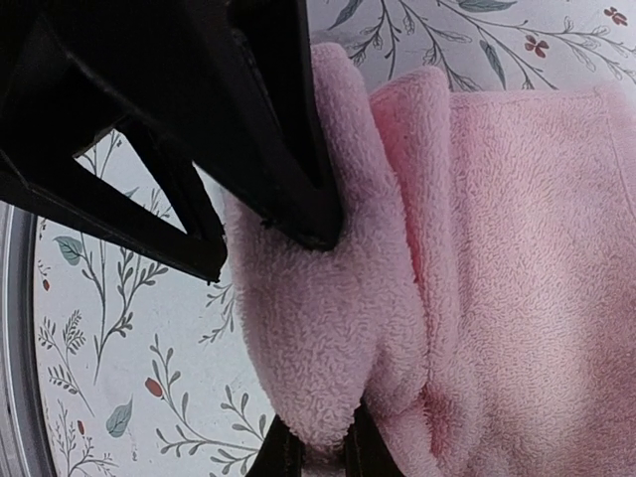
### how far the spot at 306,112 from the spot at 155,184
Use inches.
Just about 4.2 inches.

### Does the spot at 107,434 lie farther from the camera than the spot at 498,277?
yes

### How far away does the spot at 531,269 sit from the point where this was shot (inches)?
Roughly 3.9 inches from the viewpoint.

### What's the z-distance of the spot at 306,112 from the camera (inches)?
Approximately 3.0 inches.

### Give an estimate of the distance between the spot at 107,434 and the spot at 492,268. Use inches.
About 7.6 inches apart.

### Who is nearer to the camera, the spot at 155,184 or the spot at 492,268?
The spot at 492,268 is closer.

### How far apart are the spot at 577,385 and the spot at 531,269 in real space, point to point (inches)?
Somewhere around 1.8 inches.

